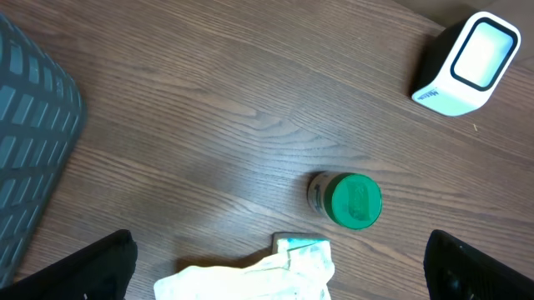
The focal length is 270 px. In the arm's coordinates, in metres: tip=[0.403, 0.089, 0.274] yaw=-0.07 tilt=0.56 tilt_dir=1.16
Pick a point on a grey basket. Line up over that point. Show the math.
Grey basket: at (43, 112)
Going straight down, the gripper lands at: (224, 189)
Gap right in the image: about -0.160 m
Gap up in the image: about 0.073 m
Image right, in the arm's axes = (cos(yaw), sin(yaw)) = (cos(-0.07), sin(-0.07)) = (0.998, -0.070)
Image up, in the arm's axes = (-sin(yaw), cos(yaw)) = (0.070, 0.998)
Move = gap right * image right + gap up * image up = -0.160 * (0.998, -0.070) + 0.073 * (0.070, 0.998) = (-0.155, 0.084) m
Target = tip + move = (0.403, 0.089) + (-0.155, 0.084) = (0.248, 0.173) m
Distance to move = sqrt((-0.155)^2 + 0.084^2) = 0.176 m
Lined up to begin with (within 0.02 m)? 0.176 >= 0.02, so no
